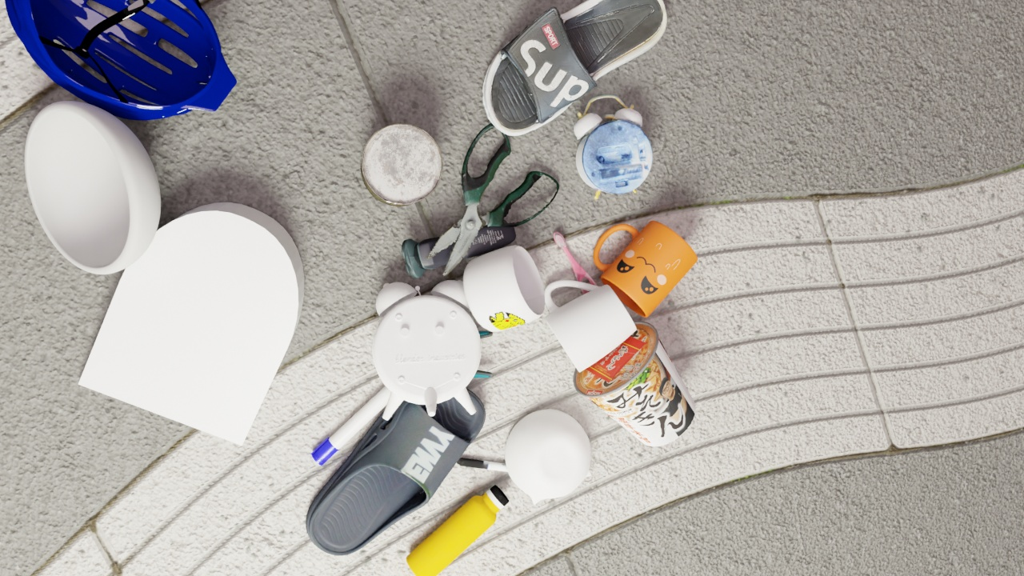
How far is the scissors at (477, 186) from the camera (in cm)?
88.2
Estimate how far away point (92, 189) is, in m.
0.736
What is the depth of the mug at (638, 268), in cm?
92.6
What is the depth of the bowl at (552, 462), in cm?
93.0
